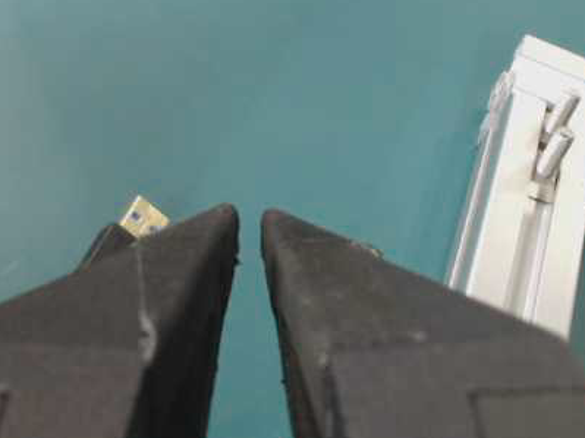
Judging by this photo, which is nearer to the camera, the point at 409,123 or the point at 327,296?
the point at 327,296

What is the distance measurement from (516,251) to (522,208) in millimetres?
13

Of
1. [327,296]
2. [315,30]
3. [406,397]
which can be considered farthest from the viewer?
[315,30]

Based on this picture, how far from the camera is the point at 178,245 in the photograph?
115 millimetres

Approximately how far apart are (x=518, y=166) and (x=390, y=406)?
217mm

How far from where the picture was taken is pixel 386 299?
91 millimetres

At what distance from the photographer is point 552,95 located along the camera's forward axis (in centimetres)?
29.7

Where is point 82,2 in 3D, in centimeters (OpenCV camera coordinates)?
(-6.8, -7.1, 30.8)

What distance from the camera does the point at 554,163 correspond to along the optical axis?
275 millimetres

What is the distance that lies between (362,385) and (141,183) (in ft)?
0.67

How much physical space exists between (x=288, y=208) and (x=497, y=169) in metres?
0.06

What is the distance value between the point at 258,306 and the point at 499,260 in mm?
65

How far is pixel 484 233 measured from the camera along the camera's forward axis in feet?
0.85

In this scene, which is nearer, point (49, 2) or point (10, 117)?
point (10, 117)

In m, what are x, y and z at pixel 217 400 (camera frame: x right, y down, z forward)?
(-0.018, 0.045, 0.236)

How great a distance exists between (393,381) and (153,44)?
0.810 ft

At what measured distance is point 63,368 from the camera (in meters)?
0.07

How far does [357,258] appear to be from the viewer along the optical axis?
0.11 meters

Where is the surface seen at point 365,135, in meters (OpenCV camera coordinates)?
(0.023, -0.027, 0.304)

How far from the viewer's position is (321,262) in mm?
107

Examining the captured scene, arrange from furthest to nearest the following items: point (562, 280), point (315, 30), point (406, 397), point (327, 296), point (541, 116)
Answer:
point (315, 30), point (541, 116), point (562, 280), point (327, 296), point (406, 397)

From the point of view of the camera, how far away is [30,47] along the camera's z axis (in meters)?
0.29
